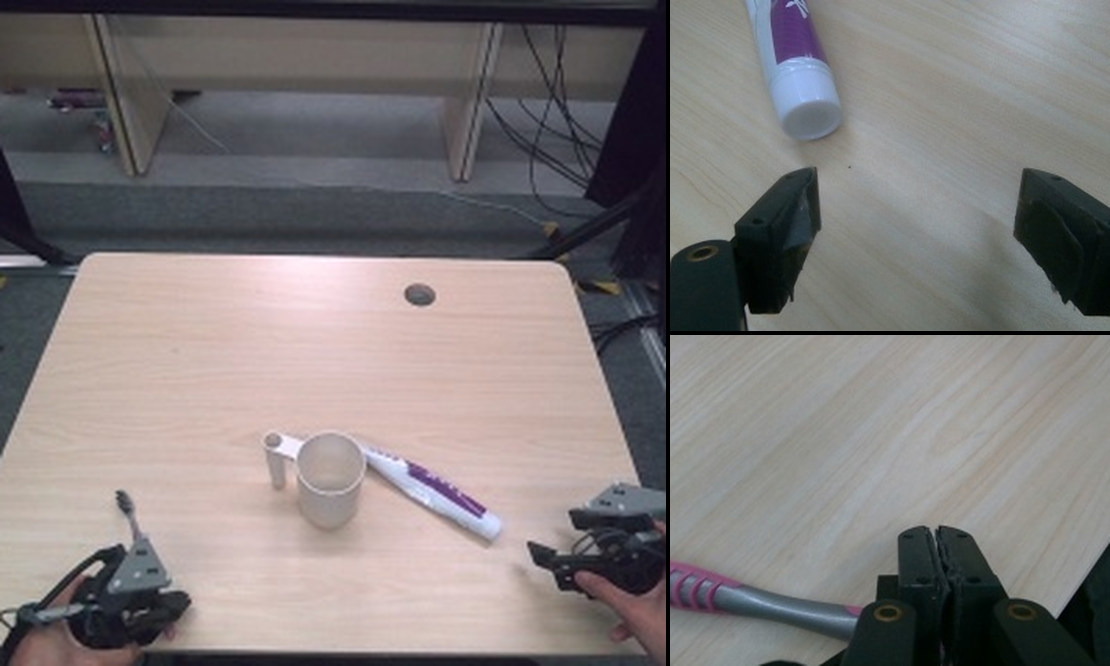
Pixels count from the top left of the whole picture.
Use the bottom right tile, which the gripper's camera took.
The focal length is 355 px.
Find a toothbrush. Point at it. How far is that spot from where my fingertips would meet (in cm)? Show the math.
Where the fingertips would meet: pixel (934, 554), depth ≈ 11.4 cm
Toothbrush: pixel (682, 588), depth ≈ 10.5 cm
Forward = object depth - fingertip depth = 10.5 - 11.4 = -0.9 cm
Right of the fingertips ≈ -7.6 cm
Down from the fingertips ≈ 1.0 cm
Total distance = √(forward² + right² + down²) = √((-0.9)² + (-7.6)² + 1.0²) = 7.7 cm
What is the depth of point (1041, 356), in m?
0.141
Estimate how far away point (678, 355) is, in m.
0.135
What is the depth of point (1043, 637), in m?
0.062
